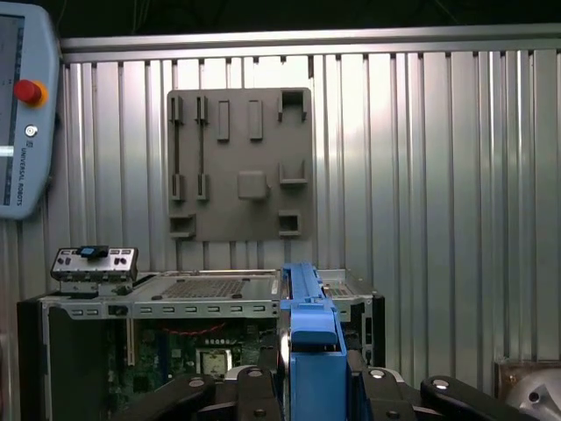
> Estimate how far from the lens the teach pendant at (22, 105) is. Roughly is fine. Tell me briefly.
Looks like 19 inches.
> From the camera, how far is the grey fixture plate at (238, 161)? Roughly is fine. Tell me briefly.
About 20 inches from the camera.
> Who is nearer to the camera, point (107, 67) or point (368, 323)? Answer in a sentence.
I'd say point (368, 323).
> Distance of point (241, 179) from the lens? Roughly is fine. Tell me briefly.
Approximately 14 inches.
> the depth at point (45, 355)? Roughly is fine. Tell me briefly.
14 inches.
> How far is point (45, 355) away from the teach pendant at (22, 105)? Roughly is fine. Answer in a sentence.
It comes to 13 inches.
> how far away is point (280, 353) from the camera in this shot
Roughly is fine. Answer in a sentence.
Its depth is about 5 inches.
> Depth to point (131, 78), please. Roughly is fine. Answer in a sentence.
The depth is 20 inches.
